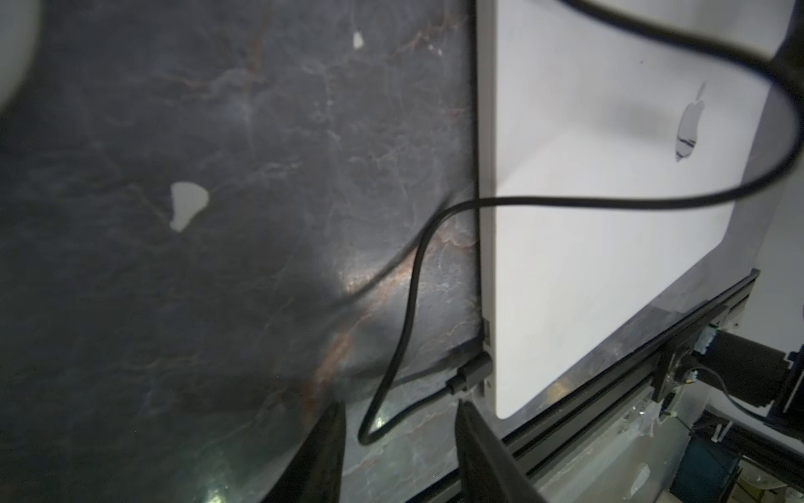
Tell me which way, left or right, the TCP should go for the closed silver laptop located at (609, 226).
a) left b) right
b
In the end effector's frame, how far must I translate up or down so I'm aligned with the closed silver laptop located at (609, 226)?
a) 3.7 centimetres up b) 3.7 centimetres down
a
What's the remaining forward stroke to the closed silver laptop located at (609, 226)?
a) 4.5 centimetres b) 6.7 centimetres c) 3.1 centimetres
b
